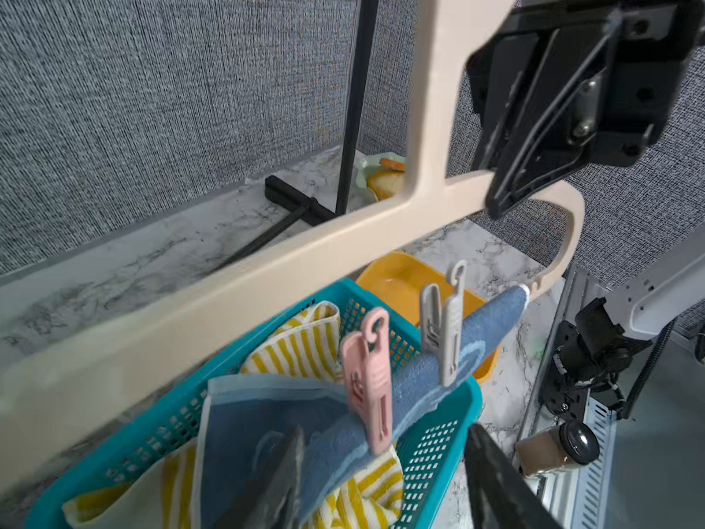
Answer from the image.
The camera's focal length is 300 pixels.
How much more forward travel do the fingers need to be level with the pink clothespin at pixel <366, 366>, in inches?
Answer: 1 inch
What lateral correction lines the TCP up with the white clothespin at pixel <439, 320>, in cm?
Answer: right: 3 centimetres
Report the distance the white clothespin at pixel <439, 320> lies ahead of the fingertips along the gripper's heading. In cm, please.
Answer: 7 centimetres
